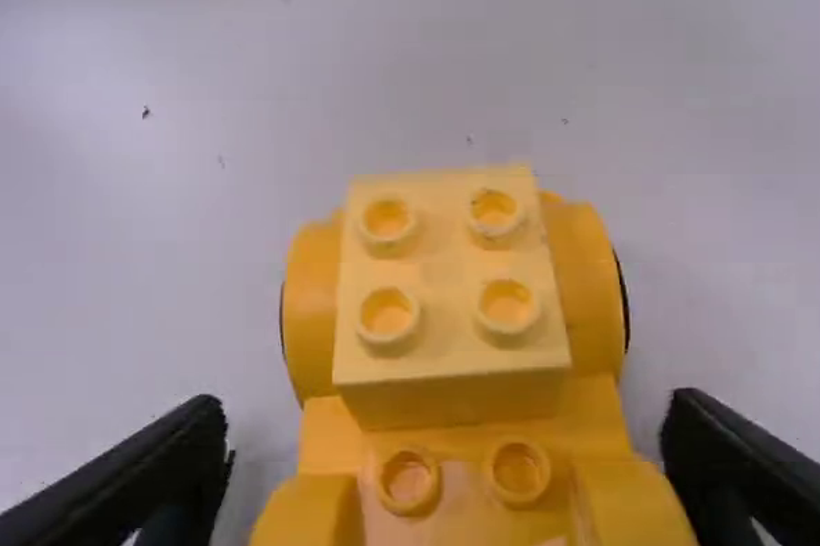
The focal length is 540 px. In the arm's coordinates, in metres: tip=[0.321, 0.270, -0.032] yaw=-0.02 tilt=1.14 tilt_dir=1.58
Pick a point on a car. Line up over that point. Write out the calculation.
Car: pixel (463, 495)
Going straight down, the gripper lands at: (448, 423)
Gap right in the picture ≈ 0.003 m
Gap up in the picture ≈ -0.014 m
Picture right, in the arm's axes = (cos(yaw), sin(yaw)) = (cos(-0.02), sin(-0.02)) = (1.000, -0.020)
Picture up, in the arm's axes = (-sin(yaw), cos(yaw)) = (0.020, 1.000)
Move = gap right * picture right + gap up * picture up = 0.003 * (1.000, -0.020) + (-0.014) * (0.020, 1.000) = (0.003, -0.014) m
Target = tip + move = (0.321, 0.270) + (0.003, -0.014) = (0.324, 0.256) m
Length of the move = sqrt(0.003^2 + (-0.014)^2) = 0.014 m
Lined up to begin with (within 0.02 m)? 0.014 < 0.02, so yes
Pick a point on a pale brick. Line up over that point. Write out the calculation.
Pale brick: pixel (452, 281)
Going straight down, the gripper lands at: (448, 423)
Gap right in the picture ≈ 0.003 m
Gap up in the picture ≈ 0.012 m
Picture right, in the arm's axes = (cos(yaw), sin(yaw)) = (cos(-0.02), sin(-0.02)) = (1.000, -0.020)
Picture up, in the arm's axes = (-sin(yaw), cos(yaw)) = (0.020, 1.000)
Move = gap right * picture right + gap up * picture up = 0.003 * (1.000, -0.020) + 0.012 * (0.020, 1.000) = (0.003, 0.012) m
Target = tip + move = (0.321, 0.270) + (0.003, 0.012) = (0.324, 0.282) m
Length of the move = sqrt(0.003^2 + 0.012^2) = 0.012 m
Lined up to begin with (within 0.02 m)? 0.012 < 0.02, so yes
